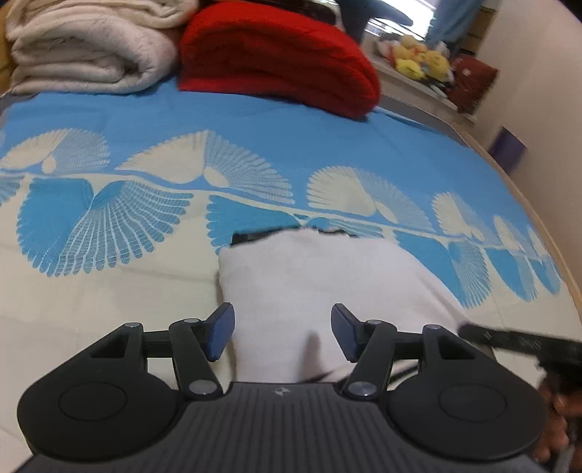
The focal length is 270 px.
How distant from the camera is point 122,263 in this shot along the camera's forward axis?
0.834 feet

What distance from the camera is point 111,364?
0.061 m

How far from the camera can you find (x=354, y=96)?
65.3 cm

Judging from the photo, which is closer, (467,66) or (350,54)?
(350,54)

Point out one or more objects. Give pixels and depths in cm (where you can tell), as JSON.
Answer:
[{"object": "garment", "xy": [320, 275]}, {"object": "bedspread", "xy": [109, 284], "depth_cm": 23.5}, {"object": "red blanket", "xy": [276, 55], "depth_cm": 53.2}]

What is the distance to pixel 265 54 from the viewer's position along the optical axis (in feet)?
1.730

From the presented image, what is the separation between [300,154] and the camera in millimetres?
496

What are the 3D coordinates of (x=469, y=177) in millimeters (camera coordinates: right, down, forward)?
(644, -234, 770)

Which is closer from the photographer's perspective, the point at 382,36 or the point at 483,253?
the point at 483,253

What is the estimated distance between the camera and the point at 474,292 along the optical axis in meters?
0.394

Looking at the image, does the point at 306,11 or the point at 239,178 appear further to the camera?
the point at 306,11

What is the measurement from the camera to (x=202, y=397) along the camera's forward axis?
57mm

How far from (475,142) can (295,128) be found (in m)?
1.198

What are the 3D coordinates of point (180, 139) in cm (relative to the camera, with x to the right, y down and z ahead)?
(-17.8, -17.7, 41.4)

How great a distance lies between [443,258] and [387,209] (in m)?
0.137

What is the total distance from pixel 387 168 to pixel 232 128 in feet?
1.150

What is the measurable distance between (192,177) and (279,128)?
0.261 meters

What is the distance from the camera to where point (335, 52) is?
533 mm
